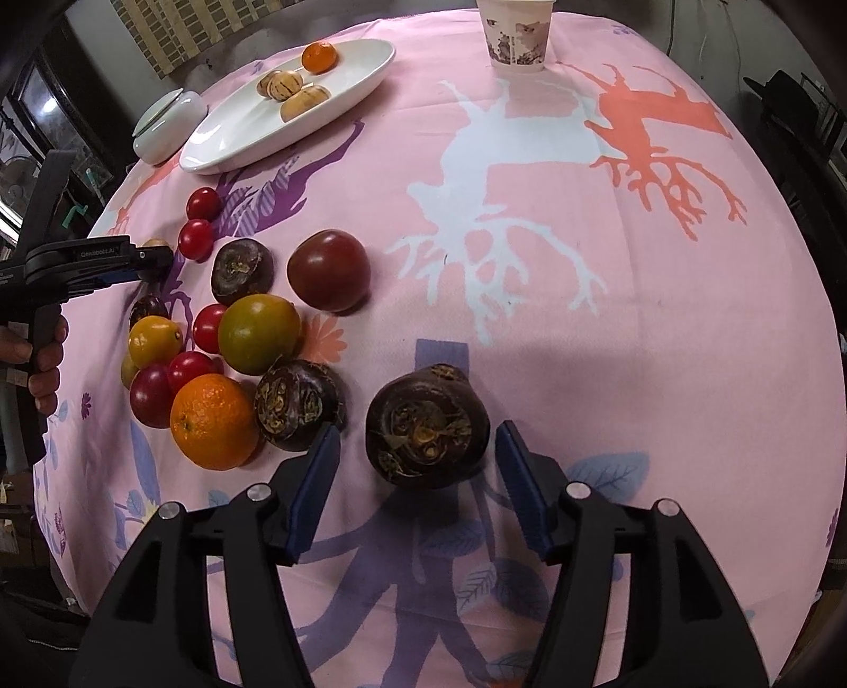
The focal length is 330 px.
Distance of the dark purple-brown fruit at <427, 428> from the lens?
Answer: Estimated at 10.0 centimeters.
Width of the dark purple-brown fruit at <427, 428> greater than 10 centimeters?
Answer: no
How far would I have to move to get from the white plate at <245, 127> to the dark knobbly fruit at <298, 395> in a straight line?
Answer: It comes to 33.9 centimeters.
